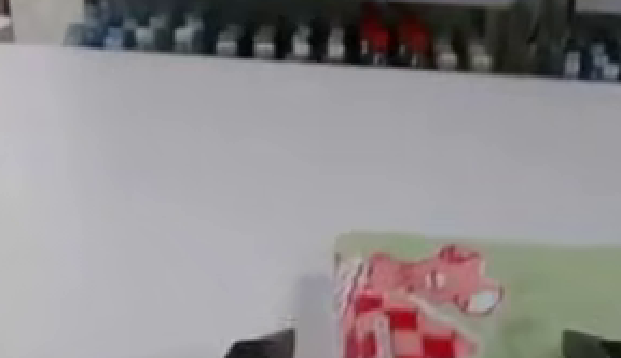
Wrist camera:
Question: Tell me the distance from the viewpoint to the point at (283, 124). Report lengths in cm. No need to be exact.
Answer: The distance between the lens and the point at (283, 124) is 46 centimetres.

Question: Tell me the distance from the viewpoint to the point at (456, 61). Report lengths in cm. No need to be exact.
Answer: The distance between the lens and the point at (456, 61) is 149 centimetres.

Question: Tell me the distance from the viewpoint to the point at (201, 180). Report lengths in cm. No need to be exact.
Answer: The distance between the lens and the point at (201, 180) is 39 centimetres.

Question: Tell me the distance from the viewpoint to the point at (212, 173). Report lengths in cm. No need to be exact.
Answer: The distance between the lens and the point at (212, 173) is 40 centimetres.

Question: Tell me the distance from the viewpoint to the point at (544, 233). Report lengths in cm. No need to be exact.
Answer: The distance between the lens and the point at (544, 233) is 35 centimetres.

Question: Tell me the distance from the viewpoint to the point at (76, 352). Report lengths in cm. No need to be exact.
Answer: The distance between the lens and the point at (76, 352) is 27 centimetres.

